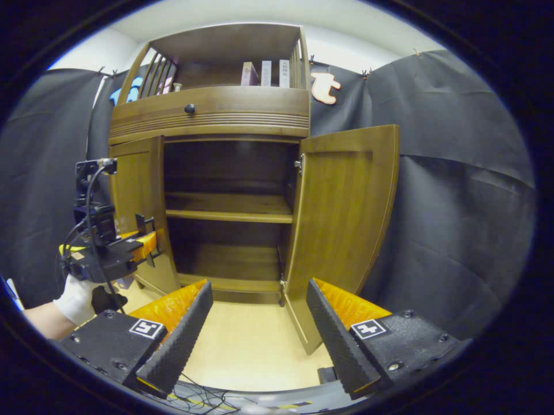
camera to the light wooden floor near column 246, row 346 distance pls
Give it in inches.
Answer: 14.6 in
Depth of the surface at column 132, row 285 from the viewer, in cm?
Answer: 52.2 cm
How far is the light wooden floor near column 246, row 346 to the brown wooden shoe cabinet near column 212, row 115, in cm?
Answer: 69.1 cm
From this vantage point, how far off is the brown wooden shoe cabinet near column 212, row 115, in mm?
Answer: 355 mm
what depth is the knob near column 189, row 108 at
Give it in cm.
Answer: 32.8 cm
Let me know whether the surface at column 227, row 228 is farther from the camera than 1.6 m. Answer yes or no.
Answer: No
